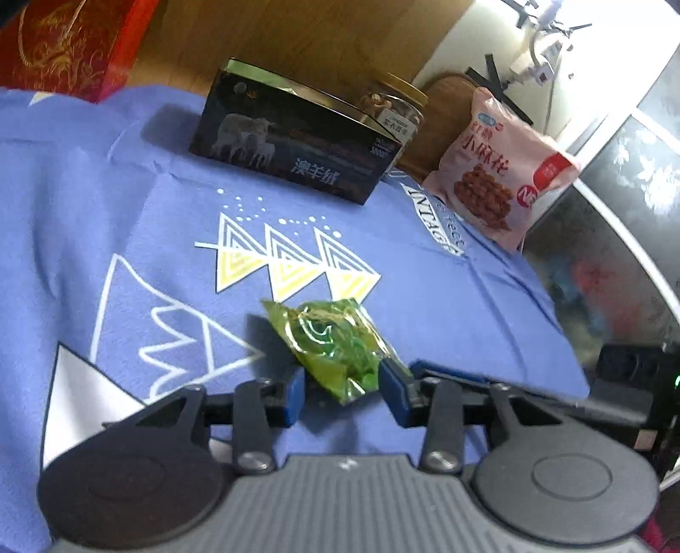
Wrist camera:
**Question:** Report the depth value at the surface at [297, 477]. (in millimeters)
**Answer:** 53 millimeters.

**Question:** Camera-to-surface at [570, 117] range? (in millimeters)
**Answer:** 527 millimeters.

**Question:** I need to know: is the surface at [119, 314] over 190 millimeters from the camera?
**Answer:** No.

**Question:** How far into the scene is the surface at [335, 79], counting from the camera? (in millimeters)
**Answer:** 397 millimeters.

**Question:** Say the depth of the surface at [361, 481]. (in millimeters)
**Answer:** 52 millimeters.

**Question:** Estimate the distance from the camera to the surface at [167, 202]. (in millimeters)
**Answer:** 178 millimeters.

